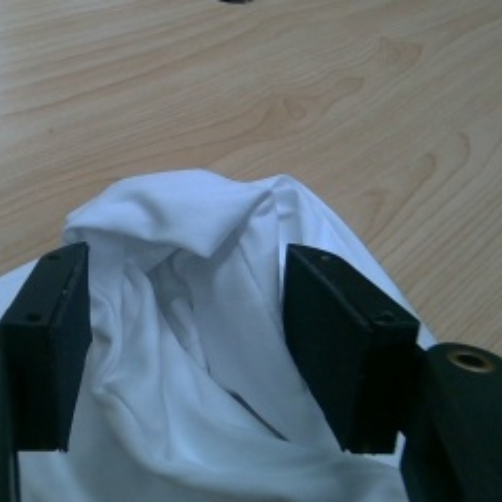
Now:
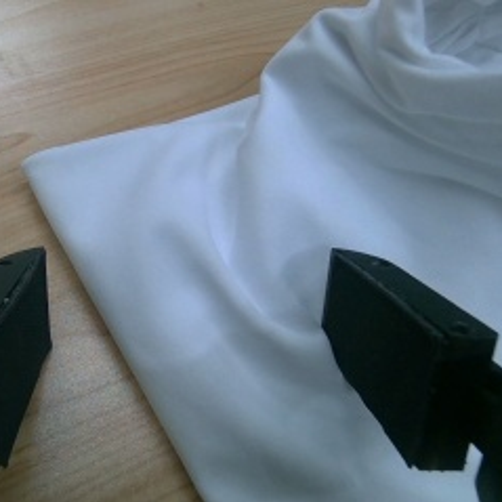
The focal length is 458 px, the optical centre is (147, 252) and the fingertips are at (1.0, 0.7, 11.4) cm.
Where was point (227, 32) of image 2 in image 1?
[73, 160]
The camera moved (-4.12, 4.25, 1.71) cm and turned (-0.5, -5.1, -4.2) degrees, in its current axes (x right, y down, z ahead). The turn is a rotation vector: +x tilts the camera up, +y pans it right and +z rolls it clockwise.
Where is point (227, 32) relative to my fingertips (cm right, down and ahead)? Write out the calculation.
Same point in image 1: (73, 160)
Lens distortion: small
With the camera's turn undone = (73, 160) rotated by (0.5, 5.1, 4.2) degrees = (121, 153)
Shift in y = 153 − 32 = 121 px
Pixels from centre = 153 − 252 = -99 px
Depth = (focal length × move down − pixels from centre × move ahead) ÷ shift = (458 × 4.25 − (-99) × 1.71) ÷ 121 = (1946.5 − (-169.29)) ÷ 121 = 2115.79 ÷ 121 = 17.5 cm
Right of the camera = (x − centre x) × depth ÷ focal length = (227 − 147) × 17.5 ÷ 458 = 3.1 cm
Down from the camera = (y − centre y) × depth ÷ focal length = (32 − 252) × 17.5 ÷ 458 = -8.4 cm
Offset = (right, down, depth) − fingertips = (3.1, -8.4, 17.5) − (1.0, 0.7, 11.4) = (2.1, -9.1, 6.1) cm
Between the fingers? no
